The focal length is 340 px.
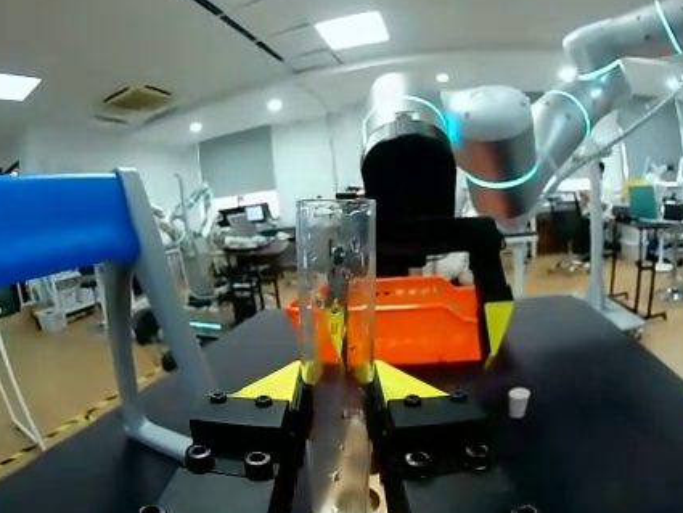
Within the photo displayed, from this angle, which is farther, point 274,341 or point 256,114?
point 256,114

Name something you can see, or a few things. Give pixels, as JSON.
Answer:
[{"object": "test tube", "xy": [335, 319]}]

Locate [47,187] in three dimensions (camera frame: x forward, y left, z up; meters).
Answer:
(0.156, 0.189, 0.041)

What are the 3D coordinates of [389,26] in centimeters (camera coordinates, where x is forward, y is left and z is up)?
(264.9, -46.5, 213.9)

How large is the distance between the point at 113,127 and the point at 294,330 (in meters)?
4.992

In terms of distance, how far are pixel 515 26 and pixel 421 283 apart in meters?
3.417

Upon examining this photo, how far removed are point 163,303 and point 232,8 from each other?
275.1 cm

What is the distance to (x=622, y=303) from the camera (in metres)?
1.927

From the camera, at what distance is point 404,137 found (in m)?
0.225

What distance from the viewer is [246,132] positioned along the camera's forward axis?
547.9cm

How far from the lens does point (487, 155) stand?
35.0cm

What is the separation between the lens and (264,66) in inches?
128.48

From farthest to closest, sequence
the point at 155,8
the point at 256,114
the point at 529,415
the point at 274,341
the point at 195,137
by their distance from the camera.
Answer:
the point at 195,137 → the point at 256,114 → the point at 155,8 → the point at 274,341 → the point at 529,415

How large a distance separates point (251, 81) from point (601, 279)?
4.059 metres

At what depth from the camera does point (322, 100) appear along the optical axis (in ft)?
14.815

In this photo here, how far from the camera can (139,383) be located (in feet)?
6.121

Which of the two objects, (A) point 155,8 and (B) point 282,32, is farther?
(B) point 282,32

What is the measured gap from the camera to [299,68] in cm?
345.3
